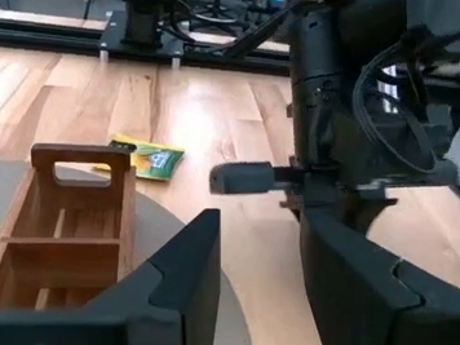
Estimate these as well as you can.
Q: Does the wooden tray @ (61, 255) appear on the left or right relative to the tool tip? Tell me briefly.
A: My answer: left.
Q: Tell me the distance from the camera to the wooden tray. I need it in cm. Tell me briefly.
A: The depth is 24.8 cm.
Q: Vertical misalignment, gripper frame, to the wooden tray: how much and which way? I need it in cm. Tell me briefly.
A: Around 8.4 cm down, I think.
